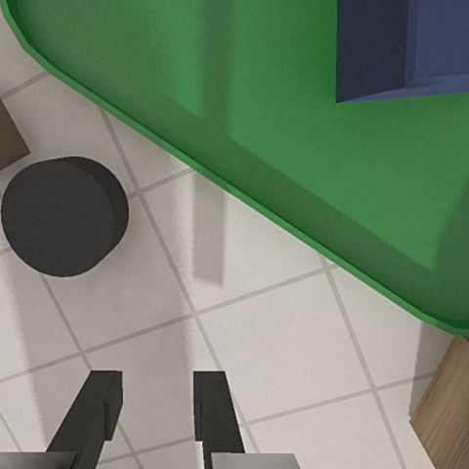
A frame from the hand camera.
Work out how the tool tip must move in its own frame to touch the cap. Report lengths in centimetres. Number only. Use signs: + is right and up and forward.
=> [-3.2, 6.3, -0.6]
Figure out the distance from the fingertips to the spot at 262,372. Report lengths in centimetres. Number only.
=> 4.5
